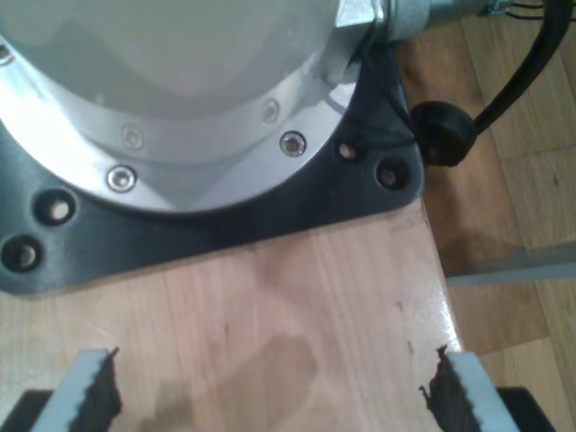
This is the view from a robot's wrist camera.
<question>What's the z-distance of the point at column 12, row 156 from the camera, in cm? Tell me briefly.</question>
<answer>The point at column 12, row 156 lies at roughly 17.3 centimetres from the camera.</answer>
<question>What's the z-distance of the point at column 432, row 128 from the camera, in cm? Tell me briefly.</question>
<answer>The point at column 432, row 128 lies at roughly 19.4 centimetres from the camera.</answer>
<question>What's the z-distance of the point at column 298, row 337 from the camera, in cm? Tell me briefly.</question>
<answer>The point at column 298, row 337 lies at roughly 18.4 centimetres from the camera.</answer>
<question>What's the z-distance of the point at column 456, row 268 from the camera, in cm? Tell me briefly.</question>
<answer>The point at column 456, row 268 lies at roughly 101.4 centimetres from the camera.</answer>
<question>What's the z-distance of the point at column 209, row 85 from the camera, in cm? Tell me briefly.</question>
<answer>The point at column 209, row 85 lies at roughly 12.8 centimetres from the camera.</answer>
